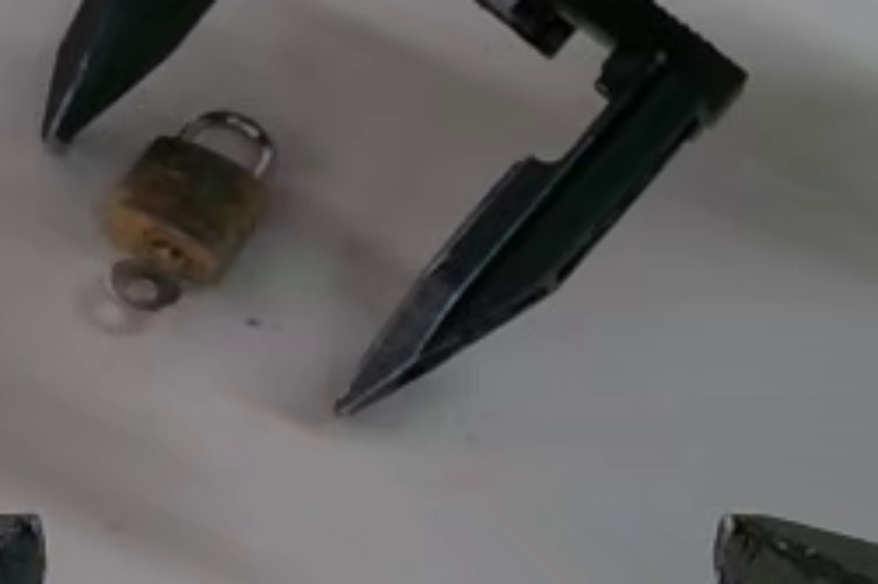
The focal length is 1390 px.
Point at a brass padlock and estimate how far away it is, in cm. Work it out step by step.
Pixel: (180, 215)
Edges: (142, 155), (251, 232)
Size in pixels = √((251 - 142)² + (232 - 155)²) = 133 px
Physical size ≈ 2.3 cm
Distance from the camera = focal length × physical size / size in pixels = 1390 × 2.3 / 133 = 24.0 cm
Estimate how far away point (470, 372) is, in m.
0.243
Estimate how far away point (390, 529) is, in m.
0.219
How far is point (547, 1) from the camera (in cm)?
21.8
